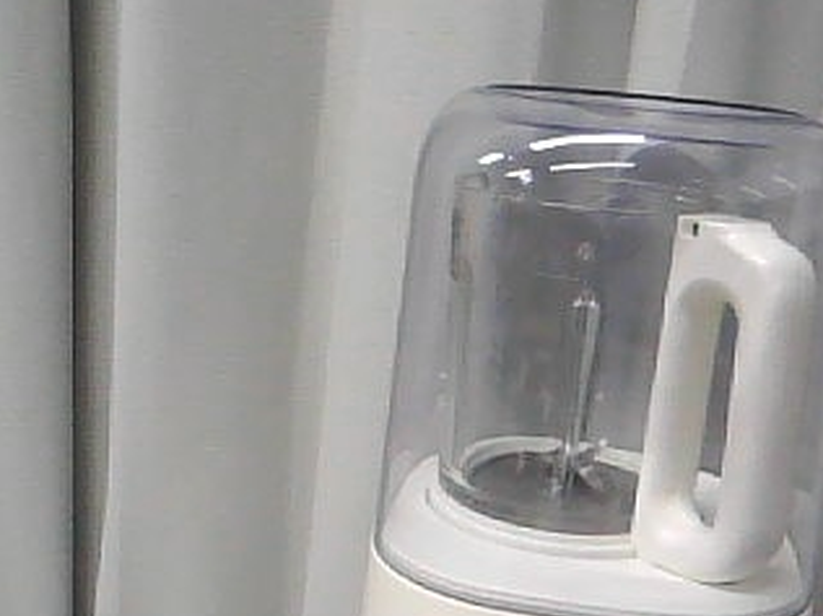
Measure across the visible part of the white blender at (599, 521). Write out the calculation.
True span: about 19.7 cm
Edge pixels: (383, 495), (813, 548)
Apparent span = sqrt((813 - 383)^2 + (548 - 495)^2) = 433 px
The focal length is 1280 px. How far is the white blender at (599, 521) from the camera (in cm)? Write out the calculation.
Distance = focal length * true span / apparent span = 1280 * 19.7 / 433 = 58.2 cm
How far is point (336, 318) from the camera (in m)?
0.698
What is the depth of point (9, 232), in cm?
70.4
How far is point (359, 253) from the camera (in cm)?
68.4
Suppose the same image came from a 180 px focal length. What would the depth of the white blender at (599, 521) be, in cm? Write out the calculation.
Distance = focal length * true span / apparent span = 180 * 19.7 / 433 = 8.2 cm
